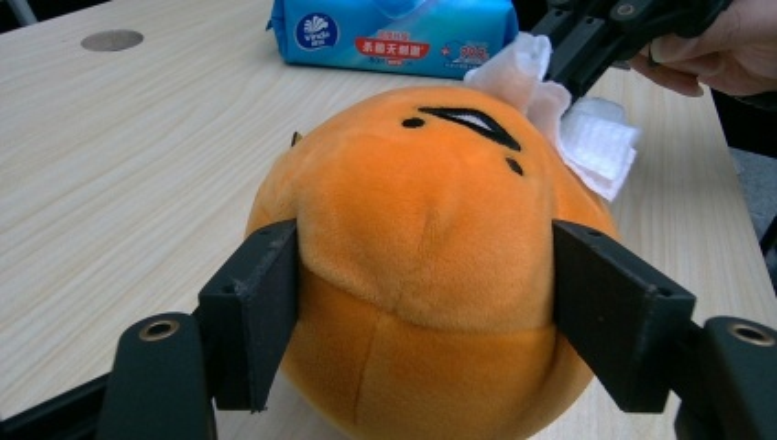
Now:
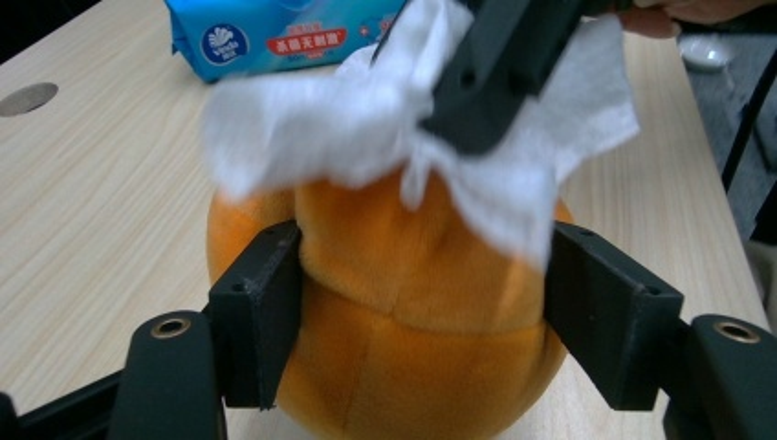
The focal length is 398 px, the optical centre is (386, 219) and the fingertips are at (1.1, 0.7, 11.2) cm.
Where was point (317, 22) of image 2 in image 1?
[406, 33]
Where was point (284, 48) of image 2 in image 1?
[370, 49]
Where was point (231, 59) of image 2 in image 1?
[318, 47]
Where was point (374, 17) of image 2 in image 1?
[459, 41]
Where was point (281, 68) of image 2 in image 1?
[359, 67]
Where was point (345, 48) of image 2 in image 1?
[423, 62]
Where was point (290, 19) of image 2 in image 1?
[383, 24]
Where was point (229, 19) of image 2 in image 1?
[329, 11]
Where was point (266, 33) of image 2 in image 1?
[358, 32]
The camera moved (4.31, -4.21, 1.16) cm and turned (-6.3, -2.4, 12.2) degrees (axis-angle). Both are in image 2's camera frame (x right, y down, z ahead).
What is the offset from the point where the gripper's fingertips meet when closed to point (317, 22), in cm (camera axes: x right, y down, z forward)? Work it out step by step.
Match in image 1: (406, 33)
Lens distortion: small
Corrected for the turn = (406, 33) rotated by (6.3, 2.4, -12.2) degrees = (377, -25)
Parallax in x = 377 - 317 = 60 px
Pixels from centre = 377 - 386 = -9 px
Depth = (focal length * move right - pixels from centre * move ahead) / parallax = (398 * 4.31 - (-9) * 1.16) / 60 = (1715.38 - (-10.44)) / 60 = 1725.82 / 60 = 28.8 cm
Right of the camera = (x - centre x) * depth / focal length = (317 - 386) * 28.8 / 398 = -5.0 cm
Down from the camera = (y - centre y) * depth / focal length = (22 - 219) * 28.8 / 398 = -14.3 cm
From the fingertips = (right, down, depth) - fingertips = (-5.0, -14.3, 28.8) - (1.1, 0.7, 11.2) = (-6.1, -15.0, 17.6) cm
Is that point where the fingertips would close? no
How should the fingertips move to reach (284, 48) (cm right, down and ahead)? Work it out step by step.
Match in image 1: (370, 49)
Lens distortion: small
Corrected for the turn = (370, 49) rotated by (6.3, 2.4, -12.2) degrees = (344, 1)
Parallax in x = 344 - 284 = 60 px
Pixels from centre = 344 - 386 = -42 px
Depth = (focal length * move right - pixels from centre * move ahead) / parallax = (398 * 4.31 - (-42) * 1.16) / 60 = (1715.38 - (-48.72)) / 60 = 1764.1 / 60 = 29.4 cm
Right of the camera = (x - centre x) * depth / focal length = (284 - 386) * 29.4 / 398 = -7.5 cm
Down from the camera = (y - centre y) * depth / focal length = (48 - 219) * 29.4 / 398 = -12.6 cm
From the fingertips = (right, down, depth) - fingertips = (-7.5, -12.6, 29.4) - (1.1, 0.7, 11.2) = (-8.6, -13.3, 18.2) cm
Is that point where the fingertips would close? no
